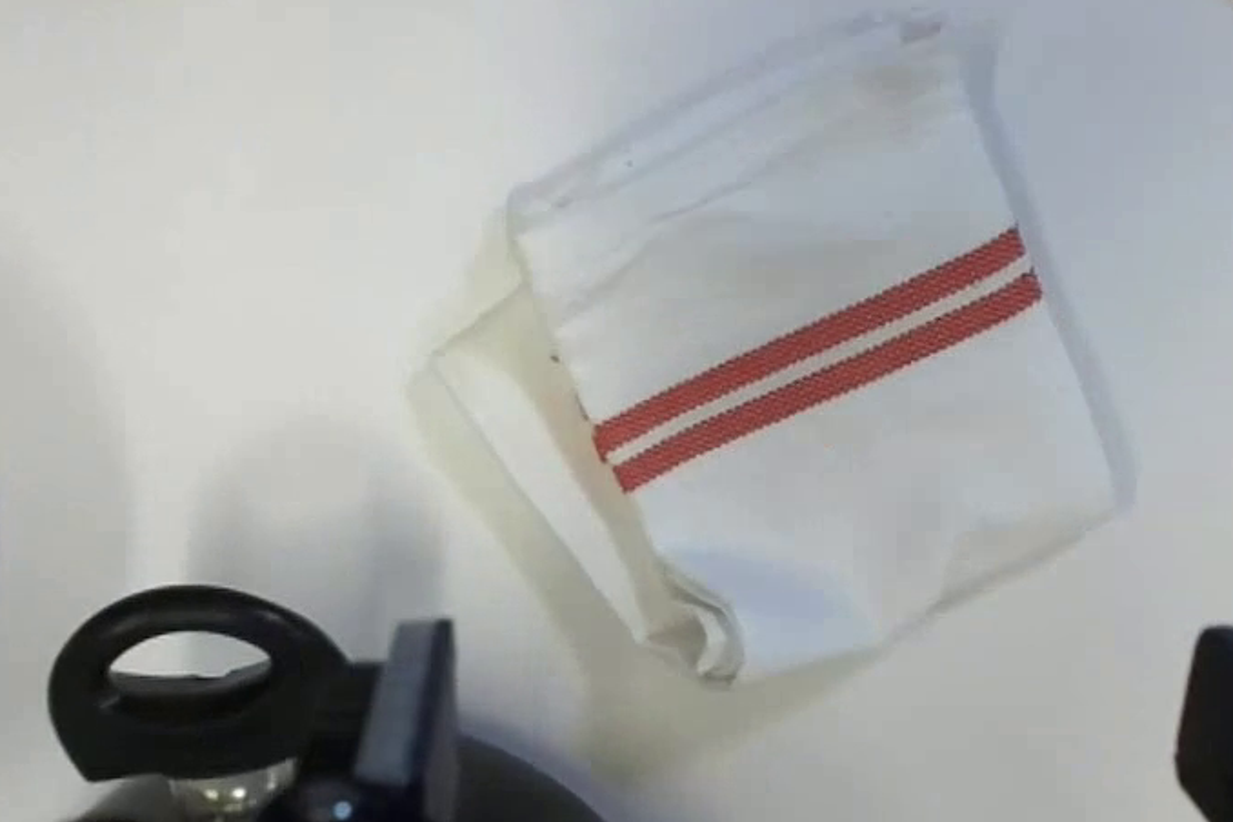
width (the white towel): 17.6 cm.
